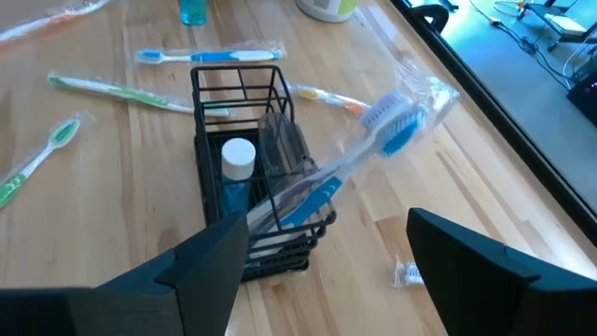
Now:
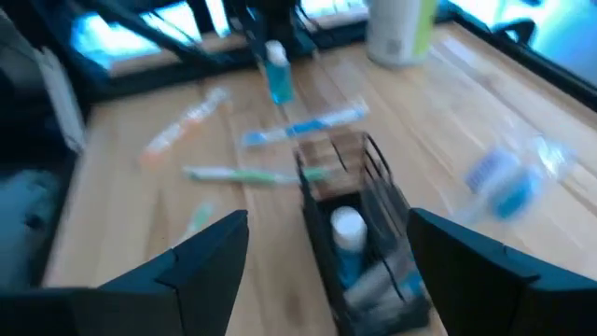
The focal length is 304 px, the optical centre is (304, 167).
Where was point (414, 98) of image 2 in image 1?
[333, 54]
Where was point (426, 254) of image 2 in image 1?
on the gripper
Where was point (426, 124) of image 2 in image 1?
[339, 81]
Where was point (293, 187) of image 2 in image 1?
[188, 114]
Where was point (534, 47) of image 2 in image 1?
[443, 37]
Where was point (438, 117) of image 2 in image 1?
[351, 77]
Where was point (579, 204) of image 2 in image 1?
[447, 174]
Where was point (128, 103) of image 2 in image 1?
out of view
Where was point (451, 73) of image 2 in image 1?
[370, 39]
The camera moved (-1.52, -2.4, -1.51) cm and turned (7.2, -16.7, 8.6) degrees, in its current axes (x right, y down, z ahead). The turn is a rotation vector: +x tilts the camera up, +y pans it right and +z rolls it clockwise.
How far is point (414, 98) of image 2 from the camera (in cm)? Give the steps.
Same point in image 1: (333, 54)
Lens distortion: small
Corrected for the turn = (333, 54) rotated by (-7.2, 16.7, -8.6) degrees = (409, 80)
Shift in y = 80 - 98 = -18 px
Pixels from centre = 80 - 167 = -87 px
Depth = (focal length * move down - pixels from centre * move ahead) / shift = (304 * (-2.4) - (-87) * (-1.51)) / (-18) = (-729.6 - 131.37) / (-18) = -860.97 / (-18) = 47.8 cm
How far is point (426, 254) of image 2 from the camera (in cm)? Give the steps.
Same point in image 1: it moves with the camera, so can't triangulate
Estimated depth ~ 9.2 cm
